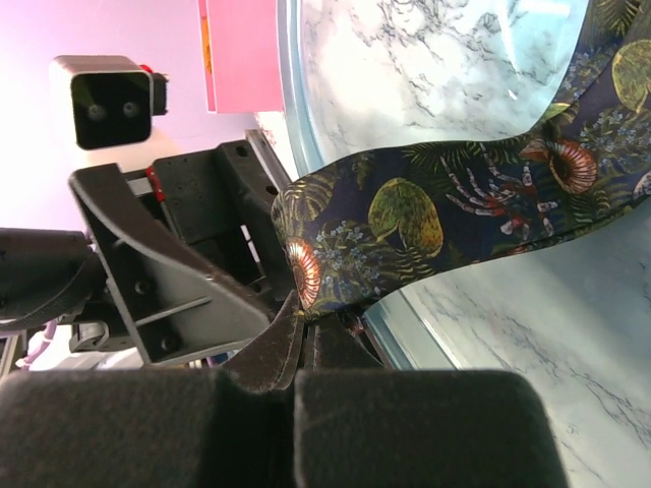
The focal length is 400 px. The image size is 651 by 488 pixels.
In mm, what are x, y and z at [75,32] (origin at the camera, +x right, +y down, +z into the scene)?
(-297, -252, 464)

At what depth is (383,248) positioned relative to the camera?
10.5 centimetres

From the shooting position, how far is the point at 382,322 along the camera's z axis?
0.950 feet

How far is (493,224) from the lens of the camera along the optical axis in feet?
0.36

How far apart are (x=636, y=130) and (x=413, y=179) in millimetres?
63

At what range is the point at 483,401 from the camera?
0.03m

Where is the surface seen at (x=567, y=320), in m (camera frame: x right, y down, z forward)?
(0.089, 0.028, 0.147)

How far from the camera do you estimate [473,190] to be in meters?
0.11

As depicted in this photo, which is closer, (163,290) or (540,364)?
(540,364)

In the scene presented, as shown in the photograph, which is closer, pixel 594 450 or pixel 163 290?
pixel 594 450

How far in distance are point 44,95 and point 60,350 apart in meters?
0.33

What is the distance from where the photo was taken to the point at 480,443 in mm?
30

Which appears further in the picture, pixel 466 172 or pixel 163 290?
pixel 163 290

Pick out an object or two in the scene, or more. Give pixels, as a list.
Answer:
- tie [436, 220]

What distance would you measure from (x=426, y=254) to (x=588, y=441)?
107mm

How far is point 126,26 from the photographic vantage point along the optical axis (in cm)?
47.9

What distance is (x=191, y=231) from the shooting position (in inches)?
8.69

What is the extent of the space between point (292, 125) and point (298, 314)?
1.098ft
